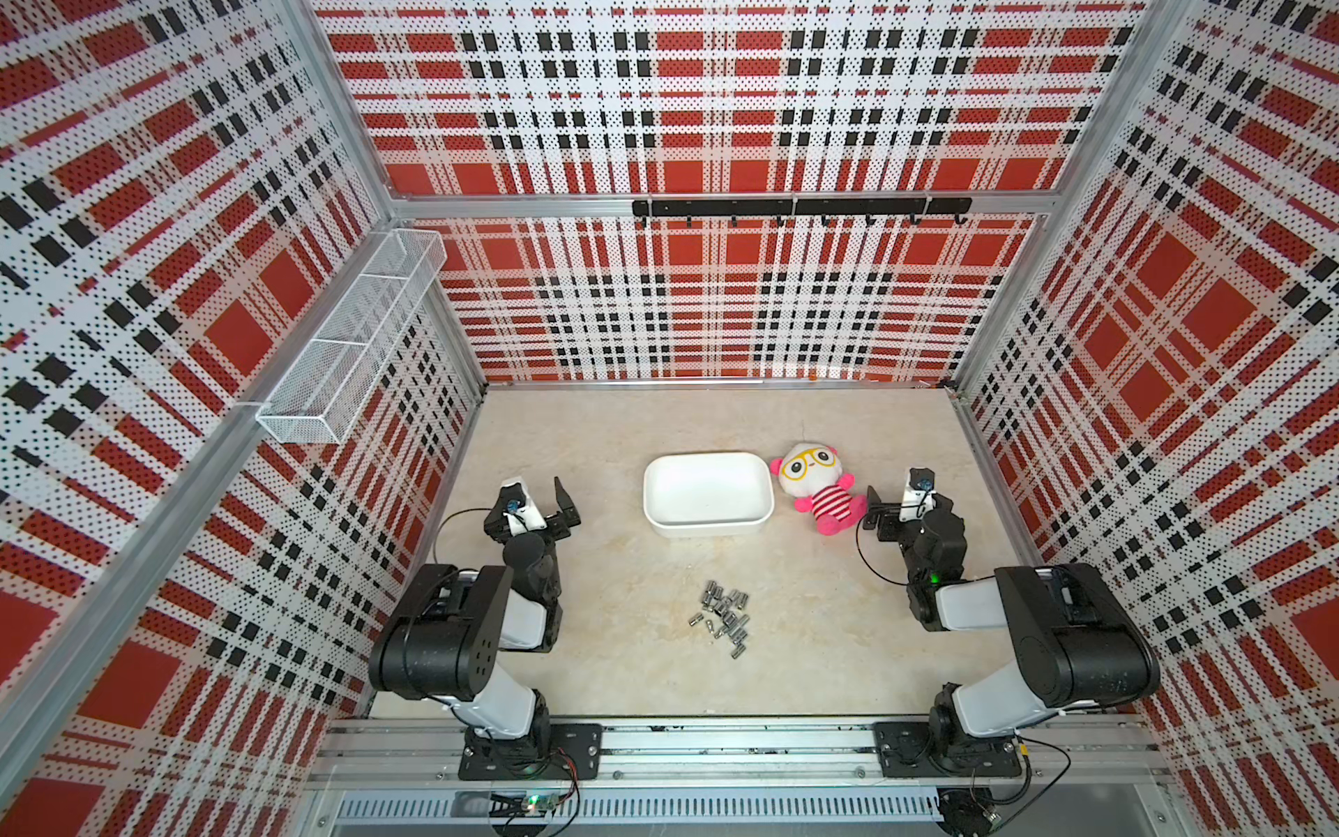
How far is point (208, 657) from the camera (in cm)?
58.6
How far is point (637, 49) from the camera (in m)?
0.75
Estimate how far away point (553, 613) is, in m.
0.72
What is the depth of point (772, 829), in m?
0.70
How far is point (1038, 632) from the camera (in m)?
0.47
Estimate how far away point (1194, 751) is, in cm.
69.6
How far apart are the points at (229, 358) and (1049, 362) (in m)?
1.28
